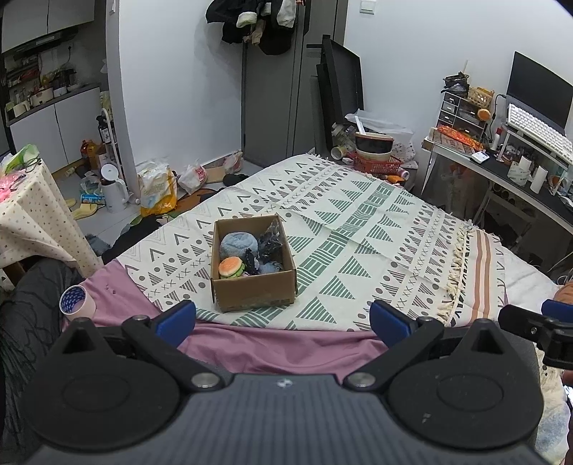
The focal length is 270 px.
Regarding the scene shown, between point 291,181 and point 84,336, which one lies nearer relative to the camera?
point 84,336

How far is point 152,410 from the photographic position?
44 millimetres

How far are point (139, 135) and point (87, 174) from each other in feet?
3.005

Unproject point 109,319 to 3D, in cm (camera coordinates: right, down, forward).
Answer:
(-37.9, 17.6, 46.9)

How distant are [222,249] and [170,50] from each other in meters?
1.343

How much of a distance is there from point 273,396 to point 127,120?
5.200 feet

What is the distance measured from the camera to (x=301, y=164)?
101.4cm

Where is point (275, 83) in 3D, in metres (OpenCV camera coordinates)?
(-0.057, -1.023, 1.550)

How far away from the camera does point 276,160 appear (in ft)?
6.224

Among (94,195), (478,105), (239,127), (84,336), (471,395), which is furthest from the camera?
(239,127)

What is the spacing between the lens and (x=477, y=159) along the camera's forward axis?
686 mm

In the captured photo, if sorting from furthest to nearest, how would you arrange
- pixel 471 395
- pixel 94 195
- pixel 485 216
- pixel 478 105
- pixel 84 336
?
pixel 94 195
pixel 485 216
pixel 478 105
pixel 84 336
pixel 471 395

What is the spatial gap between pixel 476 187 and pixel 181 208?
1.574 metres

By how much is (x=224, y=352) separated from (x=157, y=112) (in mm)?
1439

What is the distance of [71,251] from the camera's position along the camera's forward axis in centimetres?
64.1

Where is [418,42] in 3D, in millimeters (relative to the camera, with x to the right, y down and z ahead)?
(641, -939, 892)

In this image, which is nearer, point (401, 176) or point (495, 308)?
point (495, 308)

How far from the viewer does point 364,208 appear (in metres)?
0.811

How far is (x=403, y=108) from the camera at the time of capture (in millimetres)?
1140

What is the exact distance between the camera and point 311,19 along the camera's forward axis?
1.144m

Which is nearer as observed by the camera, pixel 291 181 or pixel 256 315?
pixel 256 315

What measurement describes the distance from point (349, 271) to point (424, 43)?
115.7 centimetres

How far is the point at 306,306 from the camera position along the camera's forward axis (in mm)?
519
